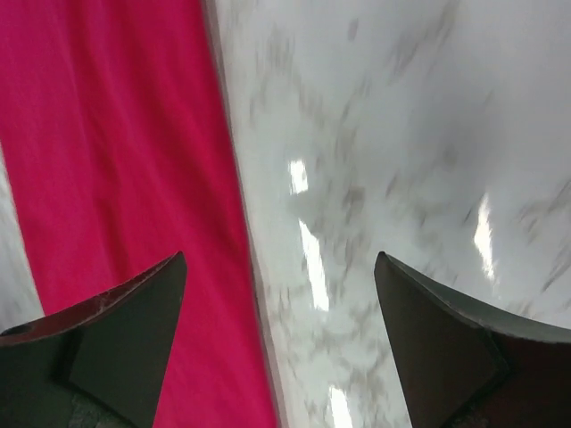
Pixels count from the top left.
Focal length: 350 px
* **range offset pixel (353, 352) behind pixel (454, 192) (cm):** 4.0
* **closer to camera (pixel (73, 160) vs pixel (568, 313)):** pixel (568, 313)
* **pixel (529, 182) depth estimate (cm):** 14.9
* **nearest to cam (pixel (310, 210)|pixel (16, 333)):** pixel (16, 333)
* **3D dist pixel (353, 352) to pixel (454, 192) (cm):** 10.6
